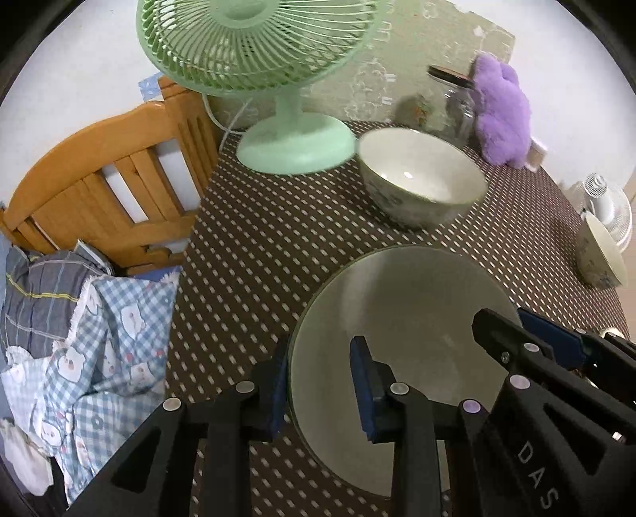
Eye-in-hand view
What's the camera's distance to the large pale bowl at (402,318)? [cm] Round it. 13 centimetres.
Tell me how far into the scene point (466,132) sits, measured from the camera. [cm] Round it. 26 centimetres.
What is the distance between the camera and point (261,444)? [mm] 134 millimetres.
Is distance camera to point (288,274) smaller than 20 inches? Yes.
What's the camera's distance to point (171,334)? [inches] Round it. 7 inches.
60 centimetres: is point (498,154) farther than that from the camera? No.
